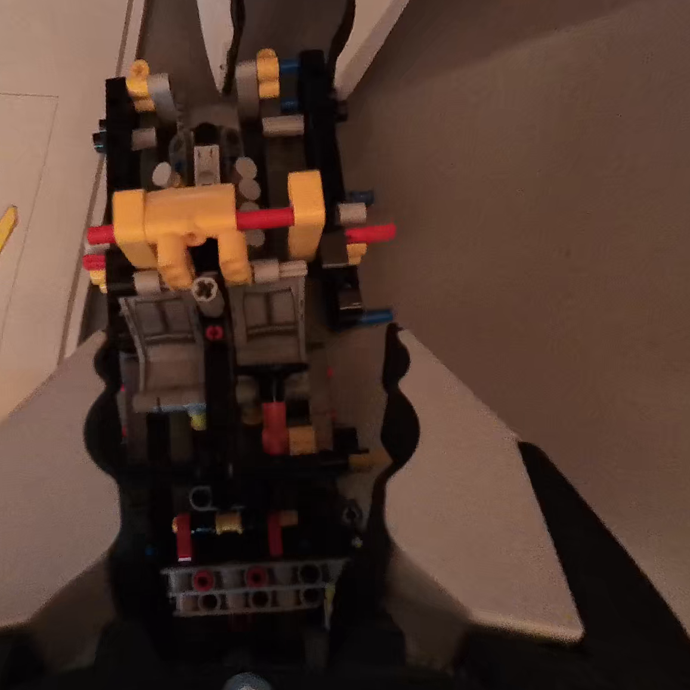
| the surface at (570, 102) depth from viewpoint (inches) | 8.5 |
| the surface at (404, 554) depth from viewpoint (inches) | 2.8 |
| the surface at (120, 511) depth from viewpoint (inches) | 2.7 |
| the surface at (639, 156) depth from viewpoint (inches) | 8.4 |
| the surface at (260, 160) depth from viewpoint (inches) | 7.1 |
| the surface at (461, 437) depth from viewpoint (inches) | 3.7 |
